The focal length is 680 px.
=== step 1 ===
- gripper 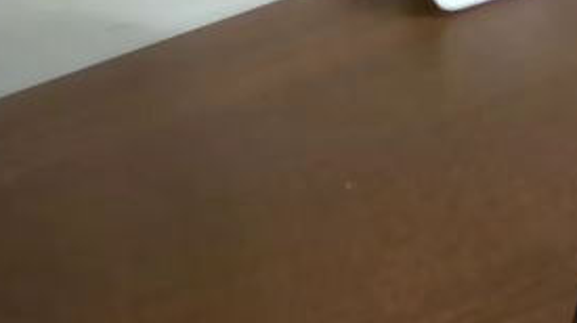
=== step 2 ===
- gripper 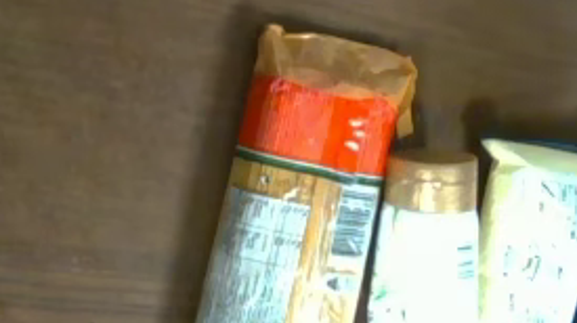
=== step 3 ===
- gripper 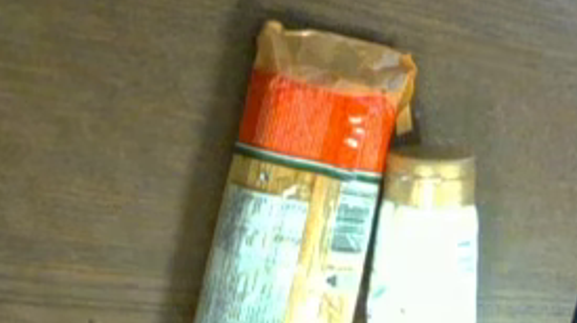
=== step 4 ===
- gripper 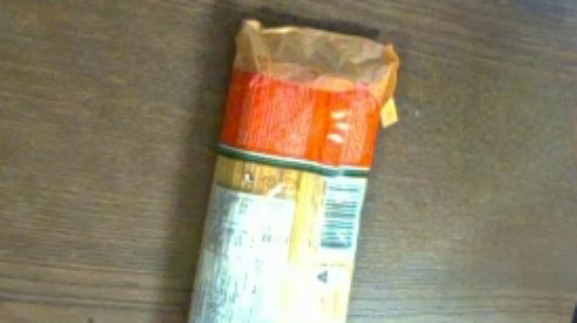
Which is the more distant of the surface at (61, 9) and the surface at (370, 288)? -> surface at (370, 288)
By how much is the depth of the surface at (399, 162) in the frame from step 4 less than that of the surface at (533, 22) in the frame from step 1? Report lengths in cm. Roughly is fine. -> 8
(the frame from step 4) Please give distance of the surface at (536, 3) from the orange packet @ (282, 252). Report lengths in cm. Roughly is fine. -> 22
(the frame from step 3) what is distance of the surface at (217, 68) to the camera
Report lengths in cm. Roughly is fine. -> 37
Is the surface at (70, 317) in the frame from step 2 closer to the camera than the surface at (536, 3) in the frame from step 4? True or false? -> True
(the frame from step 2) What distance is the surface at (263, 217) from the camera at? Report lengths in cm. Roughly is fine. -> 35
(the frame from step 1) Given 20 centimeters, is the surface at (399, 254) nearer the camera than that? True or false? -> False
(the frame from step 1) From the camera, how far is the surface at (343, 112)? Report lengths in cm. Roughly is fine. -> 46
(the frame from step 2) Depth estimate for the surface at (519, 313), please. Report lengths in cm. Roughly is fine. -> 40
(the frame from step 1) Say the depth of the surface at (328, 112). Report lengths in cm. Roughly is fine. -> 46
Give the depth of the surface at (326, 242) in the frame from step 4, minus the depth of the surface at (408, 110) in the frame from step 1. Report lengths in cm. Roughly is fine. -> -8
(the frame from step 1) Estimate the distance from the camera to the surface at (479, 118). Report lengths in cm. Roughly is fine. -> 41
